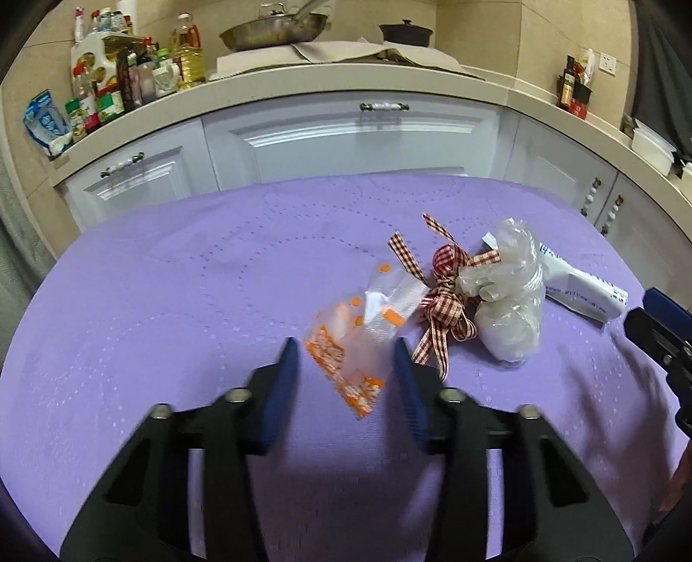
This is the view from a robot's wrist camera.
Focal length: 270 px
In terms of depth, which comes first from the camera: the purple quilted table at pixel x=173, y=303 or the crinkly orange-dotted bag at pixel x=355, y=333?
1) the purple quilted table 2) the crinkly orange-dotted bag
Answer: 2) the crinkly orange-dotted bag
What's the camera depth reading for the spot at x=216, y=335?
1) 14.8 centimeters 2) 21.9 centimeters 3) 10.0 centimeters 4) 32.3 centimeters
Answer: 1) 14.8 centimeters
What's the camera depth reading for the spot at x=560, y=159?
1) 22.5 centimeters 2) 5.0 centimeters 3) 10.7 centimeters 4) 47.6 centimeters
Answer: 4) 47.6 centimeters
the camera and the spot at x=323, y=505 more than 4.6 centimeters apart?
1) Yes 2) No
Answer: 1) Yes
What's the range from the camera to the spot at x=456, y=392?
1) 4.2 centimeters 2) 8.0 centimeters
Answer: 2) 8.0 centimeters
